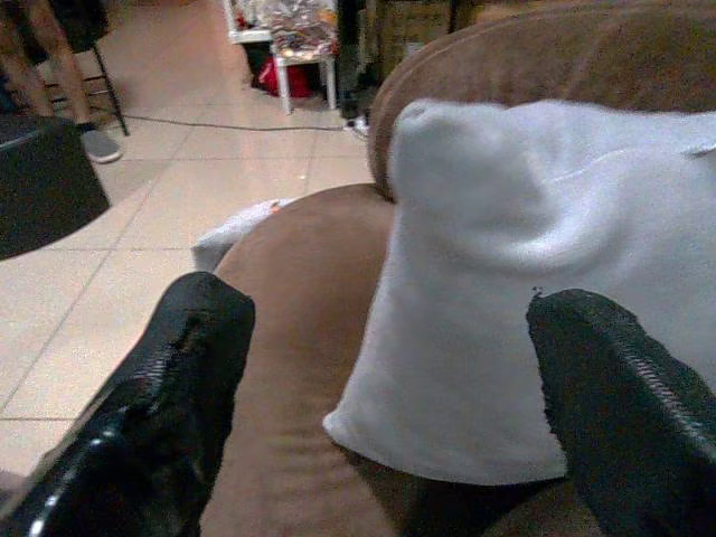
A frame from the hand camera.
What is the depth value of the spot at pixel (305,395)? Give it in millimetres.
Close to 488 millimetres.

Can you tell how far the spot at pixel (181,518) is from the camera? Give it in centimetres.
Somewhere near 7 centimetres.

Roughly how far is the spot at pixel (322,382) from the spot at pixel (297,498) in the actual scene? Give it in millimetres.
Around 119 millimetres, point to point.

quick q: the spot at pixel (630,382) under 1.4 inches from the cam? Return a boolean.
False

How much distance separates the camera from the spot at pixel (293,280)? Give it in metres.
It's 0.62 metres away.

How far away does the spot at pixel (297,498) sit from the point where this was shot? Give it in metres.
Around 0.42 metres.

